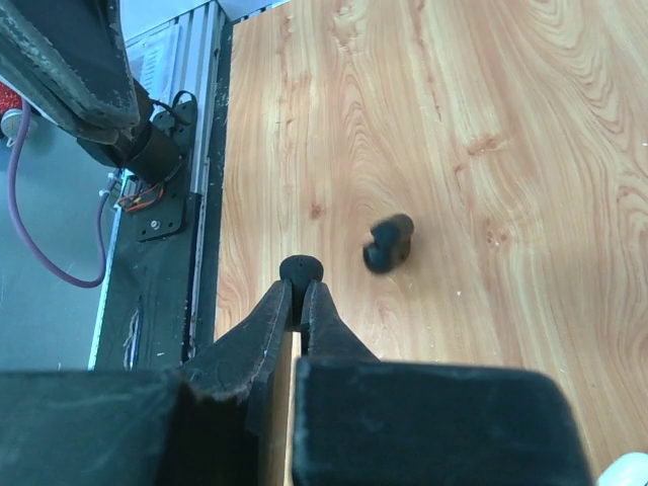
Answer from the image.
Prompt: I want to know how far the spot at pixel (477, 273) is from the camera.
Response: Somewhere near 35.5 centimeters.

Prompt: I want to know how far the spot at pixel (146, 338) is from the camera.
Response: Somewhere near 46.3 centimeters.

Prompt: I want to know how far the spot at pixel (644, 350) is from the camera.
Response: Somewhere near 29.2 centimeters.

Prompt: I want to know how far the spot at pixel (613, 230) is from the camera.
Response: Somewhere near 32.8 centimeters.

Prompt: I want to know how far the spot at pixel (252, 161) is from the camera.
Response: Somewhere near 50.3 centimeters.

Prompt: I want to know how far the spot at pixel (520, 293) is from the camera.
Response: Somewhere near 33.6 centimeters.

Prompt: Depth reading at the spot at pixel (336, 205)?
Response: The camera is 43.4 centimeters from the spot at pixel (336, 205).

